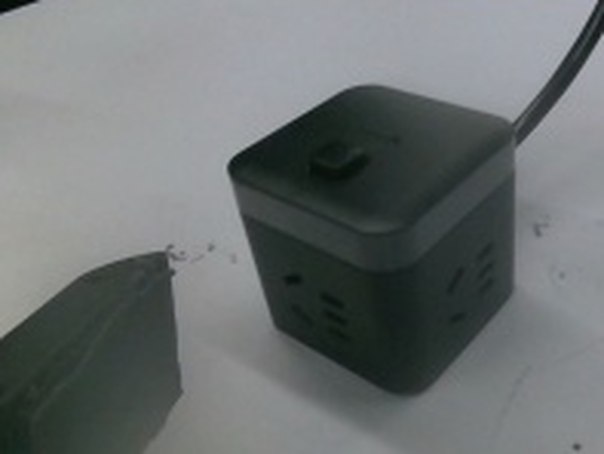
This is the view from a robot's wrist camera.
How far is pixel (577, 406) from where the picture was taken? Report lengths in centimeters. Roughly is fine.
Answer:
16 centimeters
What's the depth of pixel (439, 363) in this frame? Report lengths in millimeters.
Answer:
176 millimeters
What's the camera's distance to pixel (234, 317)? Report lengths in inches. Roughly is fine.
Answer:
9 inches
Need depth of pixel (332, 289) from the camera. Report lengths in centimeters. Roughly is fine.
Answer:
17 centimeters
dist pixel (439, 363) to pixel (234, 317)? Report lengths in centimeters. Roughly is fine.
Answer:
7 centimeters
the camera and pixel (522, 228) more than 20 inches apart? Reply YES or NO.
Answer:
NO
